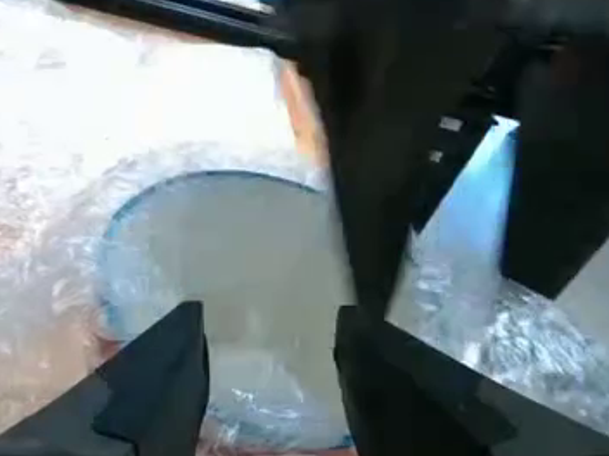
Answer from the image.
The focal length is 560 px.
The distance between the camera and the spot at 83,206 comes out to 26.4 cm.
The extra depth of the spot at 203,101 over the spot at 111,417 is 33.2 cm.
The spot at 154,356 has a depth from the camera of 7.8 cm.
